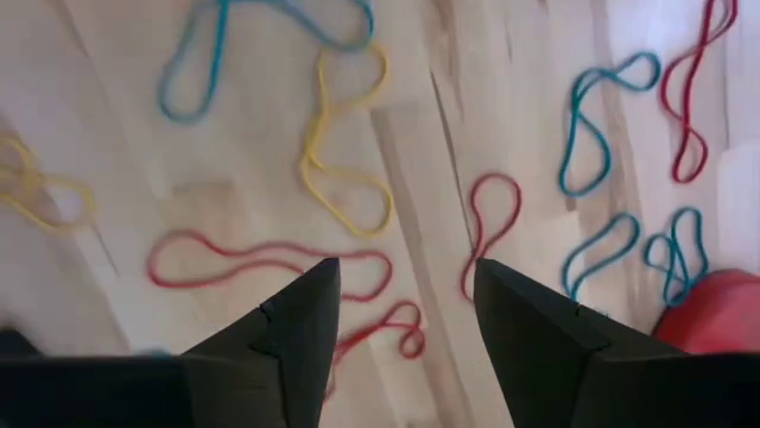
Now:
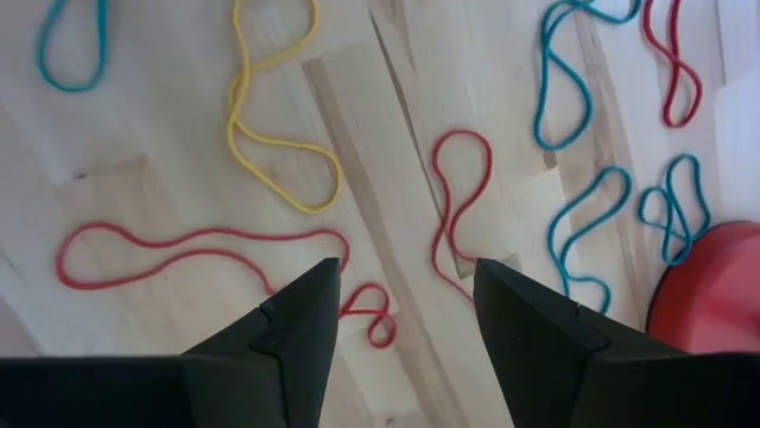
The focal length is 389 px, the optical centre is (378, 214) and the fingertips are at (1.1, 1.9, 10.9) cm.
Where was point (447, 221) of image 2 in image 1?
[477, 252]
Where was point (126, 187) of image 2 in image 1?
[213, 204]
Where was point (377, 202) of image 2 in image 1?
[419, 231]
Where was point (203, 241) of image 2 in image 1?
[270, 254]
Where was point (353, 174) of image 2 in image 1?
[402, 206]
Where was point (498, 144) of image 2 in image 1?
[527, 188]
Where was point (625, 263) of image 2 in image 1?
[629, 301]
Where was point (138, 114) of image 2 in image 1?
[231, 144]
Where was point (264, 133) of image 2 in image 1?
[332, 166]
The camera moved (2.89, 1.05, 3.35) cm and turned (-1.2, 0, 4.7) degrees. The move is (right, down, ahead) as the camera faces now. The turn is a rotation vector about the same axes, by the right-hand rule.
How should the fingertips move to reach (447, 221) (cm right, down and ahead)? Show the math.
In image 1: (477, 252)
Lens distortion: small
Without the rotation = (477, 252) rotated by (1.2, 0, -4.7) degrees = (479, 236)
Disparity in x = 479 - 447 = 32 px
Pixels from centre = 479 - 378 = 101 px
Depth = (focal length * move right - pixels from centre * move ahead) / disparity = (389 * 2.89 - 101 * 3.35) / 32 = (1124.21 - 338.35) / 32 = 785.86 / 32 = 24.6 cm
Right of the camera = (x - centre x) * depth / focal length = (447 - 378) * 24.6 / 389 = 4.4 cm
Down from the camera = (y - centre y) * depth / focal length = (221 - 214) * 24.6 / 389 = 0.4 cm
From the fingertips = (right, down, depth) - fingertips = (4.4, 0.4, 24.6) - (1.1, 1.9, 10.9) = (3.3, -1.5, 13.7) cm
Between the fingers? no
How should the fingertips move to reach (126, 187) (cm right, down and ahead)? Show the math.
In image 1: (213, 204)
Lens distortion: small
Without the rotation = (213, 204) rotated by (1.2, 0, -4.7) degrees = (212, 209)
Disparity in x = 212 - 126 = 86 px
Pixels from centre = 212 - 378 = -166 px
Depth = (focal length * move right - pixels from centre * move ahead) / disparity = (389 * 2.89 - (-166) * 3.35) / 86 = (1124.21 - (-556.1)) / 86 = 1680.31 / 86 = 19.5 cm
Right of the camera: about -12.8 cm
Down from the camera: about -1.4 cm
From the fingertips = (right, down, depth) - fingertips = (-12.8, -1.4, 19.5) - (1.1, 1.9, 10.9) = (-13.9, -3.3, 8.6) cm
Between the fingers? no
